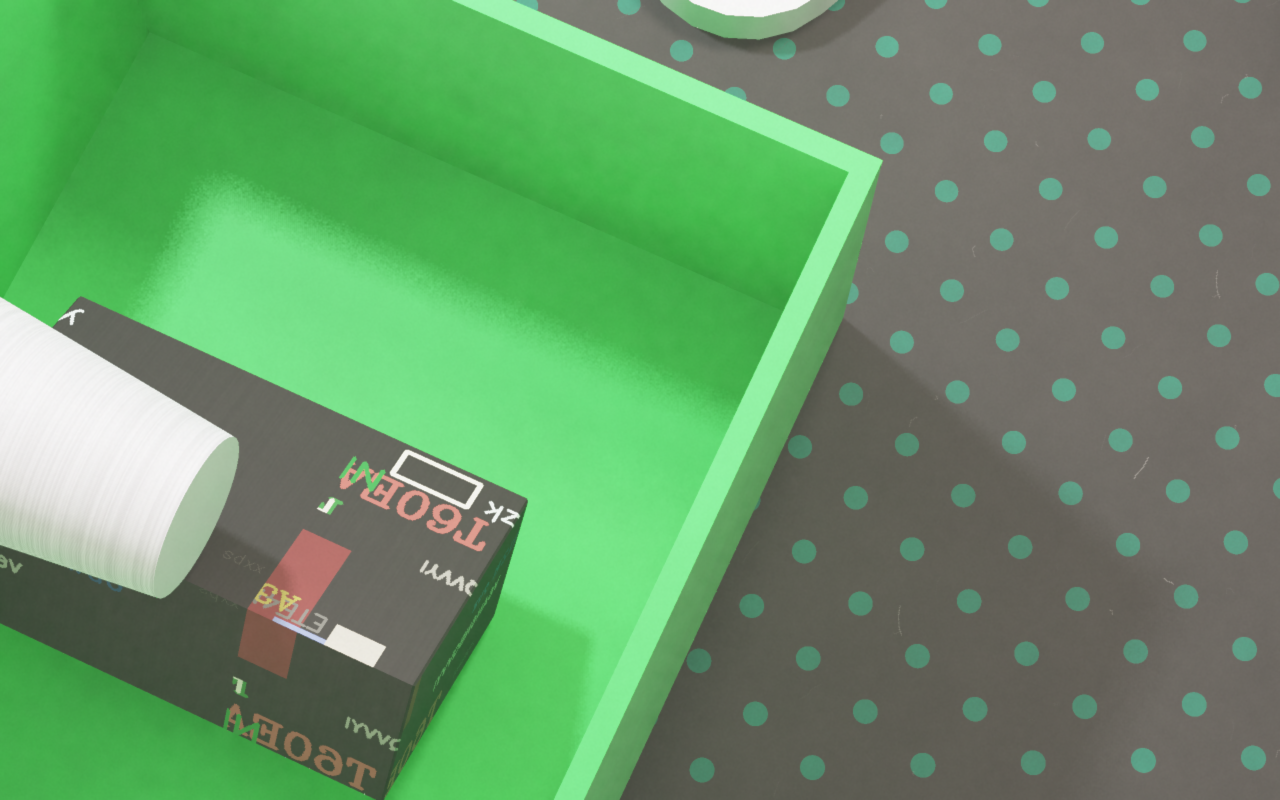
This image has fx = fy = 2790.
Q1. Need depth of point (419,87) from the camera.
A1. 100.4cm

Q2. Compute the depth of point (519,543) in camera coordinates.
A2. 103.1cm

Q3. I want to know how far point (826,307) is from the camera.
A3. 94.0cm

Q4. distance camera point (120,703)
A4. 101.5cm

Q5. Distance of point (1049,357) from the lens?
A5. 105.5cm

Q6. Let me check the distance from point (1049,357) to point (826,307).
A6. 14.8cm

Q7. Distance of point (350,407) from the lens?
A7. 104.5cm

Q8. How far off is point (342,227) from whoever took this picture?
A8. 106.4cm

